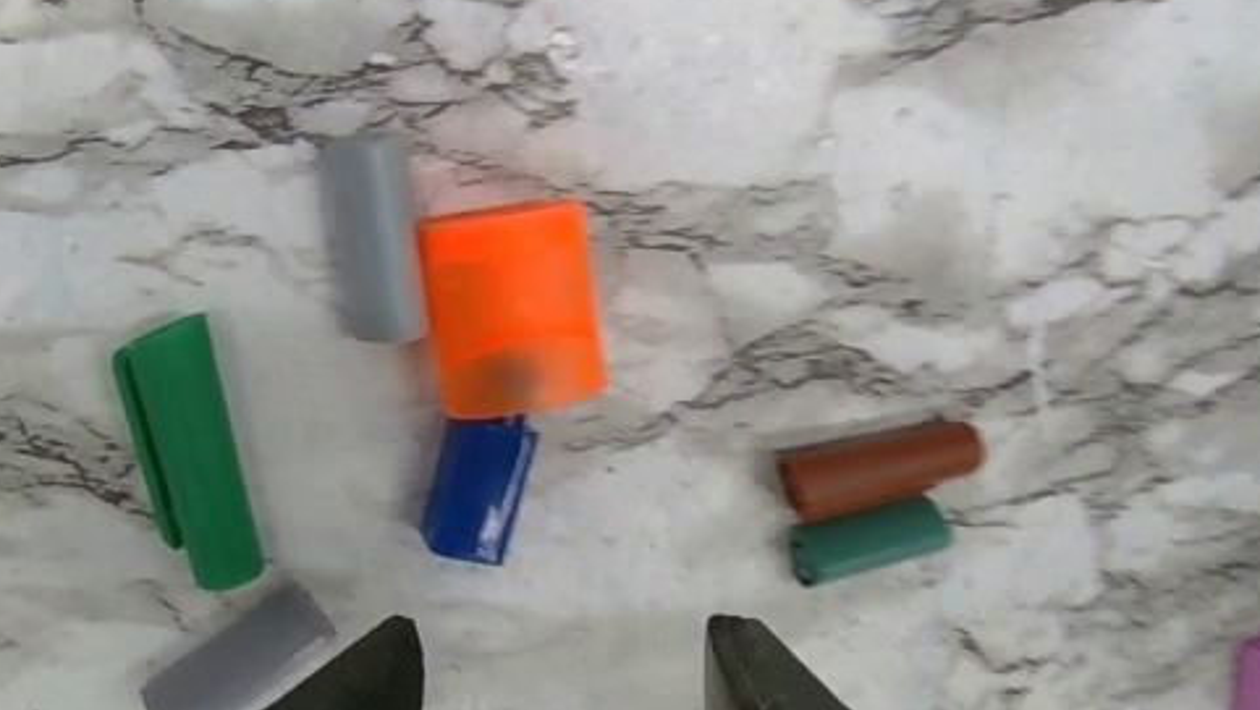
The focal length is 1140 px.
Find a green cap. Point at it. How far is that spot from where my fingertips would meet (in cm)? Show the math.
Where the fingertips would meet: pixel (562, 641), depth: about 14.9 cm
Green cap: pixel (163, 365), depth: about 16.2 cm
Ahead = object depth - fingertip depth = 16.2 - 14.9 = 1.3 cm
Right of the fingertips: about -5.8 cm
Down from the fingertips: about -3.8 cm
Distance = sqrt(ahead^2 + right^2 + down^2) = sqrt(1.3^2 + (-5.8)^2 + (-3.8)^2) = 7.1 cm
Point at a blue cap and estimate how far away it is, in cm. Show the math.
Pixel: (488, 446)
Edges: (460, 558), (494, 421)
Apparent span = sqrt((494 - 460)^2 + (558 - 421)^2) = 141 px
Physical span: about 2.3 cm
Distance = focal length * physical span / apparent span = 1140 * 2.3 / 141 = 18.6 cm
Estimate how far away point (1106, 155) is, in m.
0.22
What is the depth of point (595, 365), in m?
0.18
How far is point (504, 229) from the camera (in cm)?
17.1
